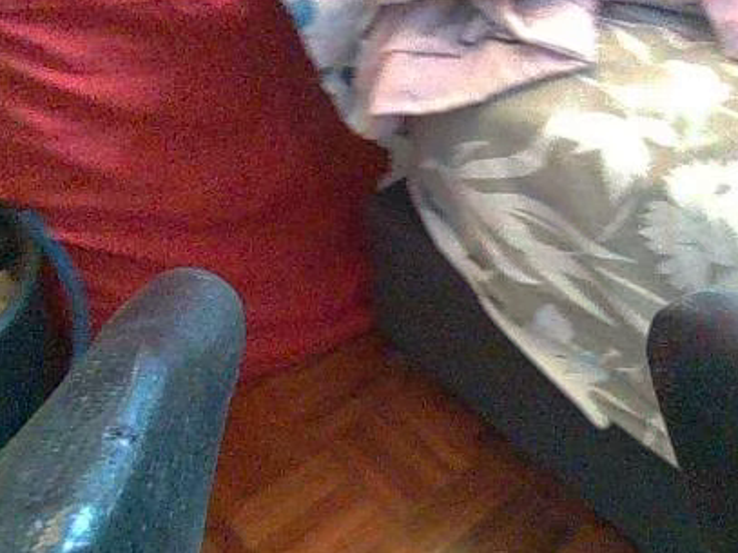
Q1. In the actual world, the spot at [553, 151] is how far from the spot at [726, 524]? Report lengths in cm. Just the number.
A1. 47.7

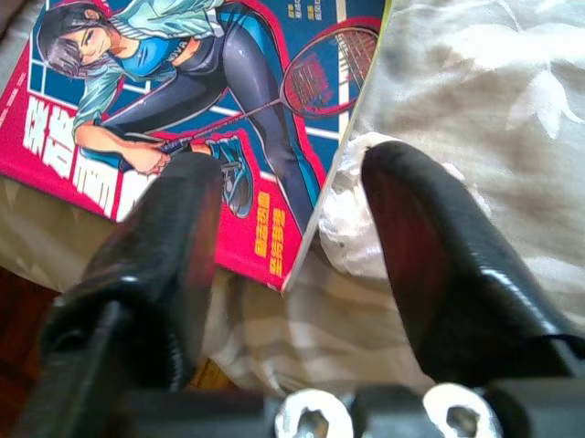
Q2. In the actual world, the spot at [464, 59] is how far from the spot at [237, 189]? Report lengths in cm. Just the number.
A2. 13.0

